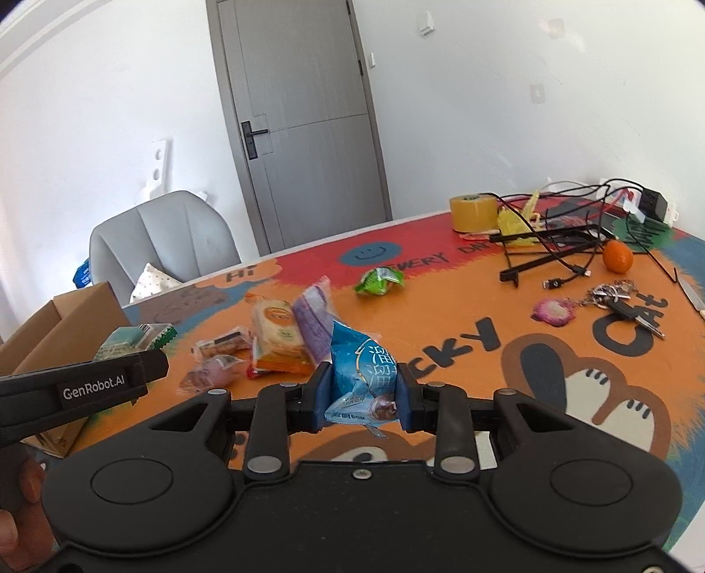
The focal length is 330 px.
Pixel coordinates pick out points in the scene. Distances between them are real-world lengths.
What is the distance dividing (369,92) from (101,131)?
1653 millimetres

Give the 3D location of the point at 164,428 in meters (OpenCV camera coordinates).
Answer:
(-0.051, 0.035, 0.068)

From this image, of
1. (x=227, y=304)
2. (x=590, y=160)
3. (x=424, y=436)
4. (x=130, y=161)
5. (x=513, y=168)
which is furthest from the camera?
(x=130, y=161)

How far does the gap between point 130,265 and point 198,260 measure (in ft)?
0.724

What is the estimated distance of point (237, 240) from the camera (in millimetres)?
1849

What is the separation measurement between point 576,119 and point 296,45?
161.9 cm

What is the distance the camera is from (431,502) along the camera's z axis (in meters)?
0.047

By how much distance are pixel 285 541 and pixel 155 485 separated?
1.05 inches

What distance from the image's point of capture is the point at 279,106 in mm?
1611

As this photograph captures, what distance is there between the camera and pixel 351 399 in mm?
119

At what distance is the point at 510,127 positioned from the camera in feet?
2.612

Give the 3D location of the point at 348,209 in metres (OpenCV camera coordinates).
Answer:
(-0.085, -0.500, 1.981)

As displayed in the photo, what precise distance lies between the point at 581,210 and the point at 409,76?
3.565 ft

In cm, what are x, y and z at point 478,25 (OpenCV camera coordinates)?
(35.0, -80.1, 70.5)

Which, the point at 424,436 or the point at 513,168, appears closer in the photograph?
the point at 424,436

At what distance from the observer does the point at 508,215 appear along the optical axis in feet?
1.396

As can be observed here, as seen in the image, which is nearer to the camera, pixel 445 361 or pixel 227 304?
pixel 445 361

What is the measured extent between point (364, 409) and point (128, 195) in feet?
6.756

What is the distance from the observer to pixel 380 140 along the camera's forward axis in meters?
1.818

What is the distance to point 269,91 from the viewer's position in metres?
1.557

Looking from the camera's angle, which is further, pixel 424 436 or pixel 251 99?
pixel 251 99

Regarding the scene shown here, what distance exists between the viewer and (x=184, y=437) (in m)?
0.061

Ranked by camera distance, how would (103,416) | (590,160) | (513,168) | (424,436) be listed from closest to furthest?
(424,436)
(103,416)
(590,160)
(513,168)
